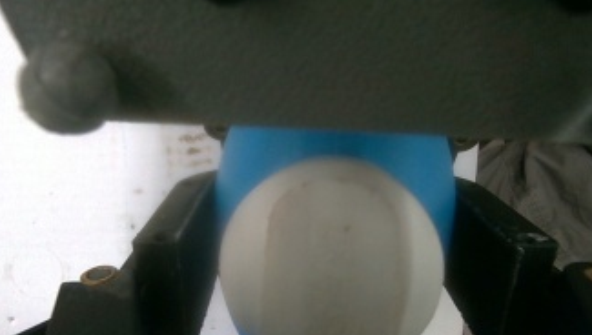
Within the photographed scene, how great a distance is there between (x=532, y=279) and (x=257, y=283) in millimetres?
50

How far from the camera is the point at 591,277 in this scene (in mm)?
68

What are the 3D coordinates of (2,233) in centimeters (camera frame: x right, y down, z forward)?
(-26.4, 6.0, 34.4)

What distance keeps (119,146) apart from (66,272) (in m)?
0.12

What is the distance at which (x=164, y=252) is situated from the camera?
0.228ft

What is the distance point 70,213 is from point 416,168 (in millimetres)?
345

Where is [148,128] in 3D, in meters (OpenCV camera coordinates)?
(-0.126, -0.033, 0.336)

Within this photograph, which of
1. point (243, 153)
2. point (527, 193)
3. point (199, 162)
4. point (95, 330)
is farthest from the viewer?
point (527, 193)

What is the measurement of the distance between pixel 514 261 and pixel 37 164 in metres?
0.38

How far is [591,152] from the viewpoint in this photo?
43.6 cm

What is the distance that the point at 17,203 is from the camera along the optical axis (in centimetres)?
34.2

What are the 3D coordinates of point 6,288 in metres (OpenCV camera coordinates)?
(-0.265, 0.111, 0.347)

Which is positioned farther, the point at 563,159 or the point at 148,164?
the point at 563,159

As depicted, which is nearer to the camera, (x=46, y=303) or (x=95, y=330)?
(x=95, y=330)

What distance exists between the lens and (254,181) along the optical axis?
0.262 feet

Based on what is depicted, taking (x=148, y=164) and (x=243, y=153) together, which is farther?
(x=148, y=164)

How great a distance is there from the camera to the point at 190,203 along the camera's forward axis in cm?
8.4

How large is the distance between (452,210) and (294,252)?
4.3cm

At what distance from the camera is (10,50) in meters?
0.33

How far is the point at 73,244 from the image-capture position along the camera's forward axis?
0.34 meters

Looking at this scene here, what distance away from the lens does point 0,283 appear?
347 mm

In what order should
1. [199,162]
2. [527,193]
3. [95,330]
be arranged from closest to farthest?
[95,330] → [199,162] → [527,193]

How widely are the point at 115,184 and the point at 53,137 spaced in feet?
0.22
